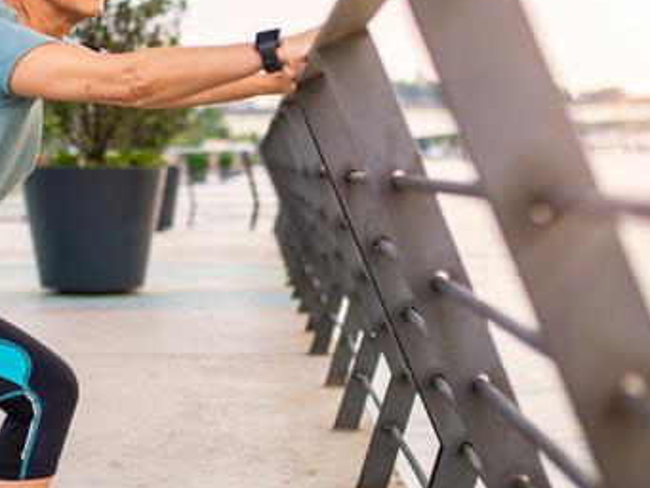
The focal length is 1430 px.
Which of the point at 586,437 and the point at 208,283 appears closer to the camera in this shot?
the point at 586,437

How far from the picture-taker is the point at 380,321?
4.25 meters

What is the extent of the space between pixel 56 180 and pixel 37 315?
113cm

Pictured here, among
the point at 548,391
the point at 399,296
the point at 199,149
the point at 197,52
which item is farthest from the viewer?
the point at 199,149

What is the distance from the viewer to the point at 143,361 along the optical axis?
638 centimetres

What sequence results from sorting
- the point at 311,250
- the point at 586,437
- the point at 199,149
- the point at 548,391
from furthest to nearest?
the point at 199,149, the point at 311,250, the point at 548,391, the point at 586,437

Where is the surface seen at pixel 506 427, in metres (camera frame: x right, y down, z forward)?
(0.28, 0.29, 2.33)

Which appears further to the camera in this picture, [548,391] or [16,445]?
[548,391]

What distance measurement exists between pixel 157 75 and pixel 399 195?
50 centimetres

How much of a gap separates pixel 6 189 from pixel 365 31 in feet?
2.52

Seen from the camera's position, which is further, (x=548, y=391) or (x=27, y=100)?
(x=548, y=391)

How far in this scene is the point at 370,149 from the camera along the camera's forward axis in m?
2.55

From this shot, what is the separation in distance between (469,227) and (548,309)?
59.3 feet

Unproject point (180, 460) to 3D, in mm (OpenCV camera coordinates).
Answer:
(-440, 661, 4364)

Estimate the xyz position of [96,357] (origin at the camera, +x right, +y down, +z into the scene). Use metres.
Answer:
(-1.04, 0.52, 6.47)

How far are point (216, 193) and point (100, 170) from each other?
2576cm

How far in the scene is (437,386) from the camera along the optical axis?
9.43 ft

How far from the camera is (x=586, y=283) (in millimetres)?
1384

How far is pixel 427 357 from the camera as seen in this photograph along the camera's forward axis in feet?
9.58

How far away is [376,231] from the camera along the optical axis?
301cm

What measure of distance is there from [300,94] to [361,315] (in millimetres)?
1624

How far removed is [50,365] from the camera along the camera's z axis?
8.52ft

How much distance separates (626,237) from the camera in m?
1.49
